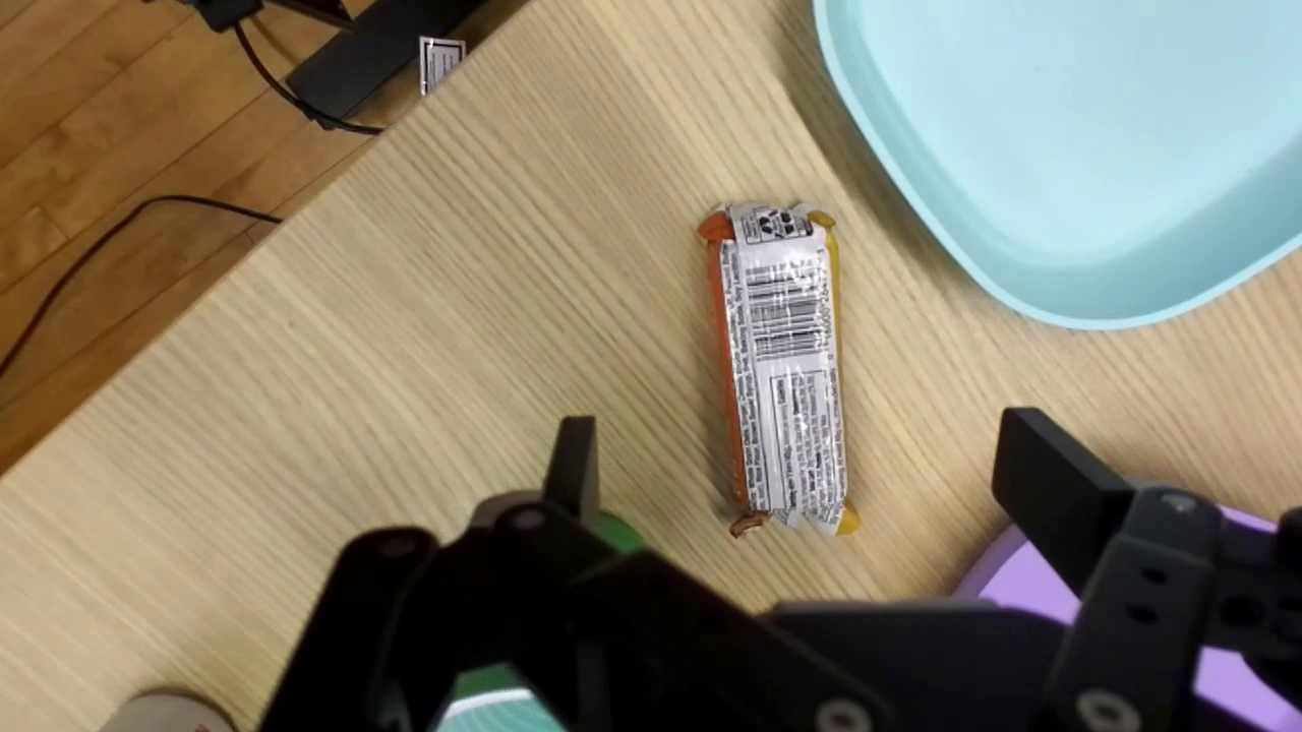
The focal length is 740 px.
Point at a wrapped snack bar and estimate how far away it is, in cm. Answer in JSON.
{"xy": [789, 376], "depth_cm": 25.1}
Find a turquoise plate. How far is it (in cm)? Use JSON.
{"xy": [1069, 133], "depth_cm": 25.2}
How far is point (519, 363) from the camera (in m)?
0.277
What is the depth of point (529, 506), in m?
0.116
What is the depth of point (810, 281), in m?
0.242
